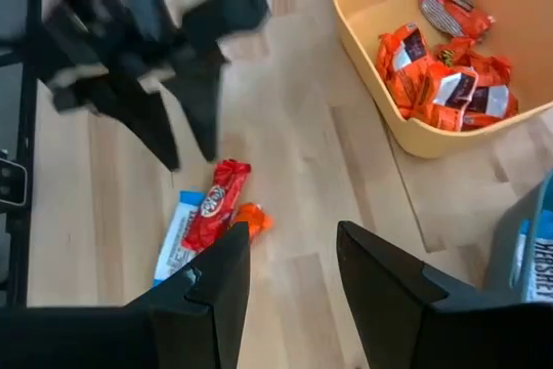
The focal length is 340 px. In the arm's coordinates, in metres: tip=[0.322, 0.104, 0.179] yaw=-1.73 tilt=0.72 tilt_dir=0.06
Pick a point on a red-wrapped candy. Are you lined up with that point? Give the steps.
Red-wrapped candy: at (209, 224)
Spot straight below the gripper: (324, 277)
Gap right in the image ~ -0.095 m
Gap up in the image ~ 0.042 m
Image right, in the arm's axes = (cos(yaw), sin(yaw)) = (cos(-1.73), sin(-1.73)) = (-0.159, -0.987)
Image up, in the arm's axes = (-sin(yaw), cos(yaw)) = (0.987, -0.159)
Move = gap right * image right + gap up * image up = -0.095 * (-0.159, -0.987) + 0.042 * (0.987, -0.159) = (0.057, 0.087) m
New position = tip + move = (0.322, 0.104) + (0.057, 0.087) = (0.379, 0.191) m
Distance to move = sqrt(0.057**2 + 0.087**2) = 0.104 m
Lined up (within 0.02 m)? 0.104 >= 0.02, so no
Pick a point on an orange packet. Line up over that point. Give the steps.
Orange packet: at (451, 82)
Spot straight below the gripper: (324, 277)
Gap right in the image ~ 0.109 m
Gap up in the image ~ 0.146 m
Image right, in the arm's axes = (cos(yaw), sin(yaw)) = (cos(-1.73), sin(-1.73)) = (-0.159, -0.987)
Image up, in the arm's axes = (-sin(yaw), cos(yaw)) = (0.987, -0.159)
Move = gap right * image right + gap up * image up = 0.109 * (-0.159, -0.987) + 0.146 * (0.987, -0.159) = (0.127, -0.131) m
New position = tip + move = (0.322, 0.104) + (0.127, -0.131) = (0.449, -0.027) m
Distance to move = sqrt(0.127**2 + (-0.131)**2) = 0.182 m
Lined up to begin with (within 0.02 m)? 0.182 >= 0.02, so no
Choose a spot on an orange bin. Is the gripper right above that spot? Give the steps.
Orange bin: at (540, 34)
Spot straight below the gripper: (324, 277)
Gap right in the image ~ 0.183 m
Gap up in the image ~ 0.183 m
Image right, in the arm's axes = (cos(yaw), sin(yaw)) = (cos(-1.73), sin(-1.73)) = (-0.159, -0.987)
Image up, in the arm's axes = (-sin(yaw), cos(yaw)) = (0.987, -0.159)
Move = gap right * image right + gap up * image up = 0.183 * (-0.159, -0.987) + 0.183 * (0.987, -0.159) = (0.152, -0.210) m
New position = tip + move = (0.322, 0.104) + (0.152, -0.210) = (0.474, -0.106) m
Distance to move = sqrt(0.152**2 + (-0.210)**2) = 0.259 m
Lined up (within 0.02 m)? 0.259 >= 0.02, so no
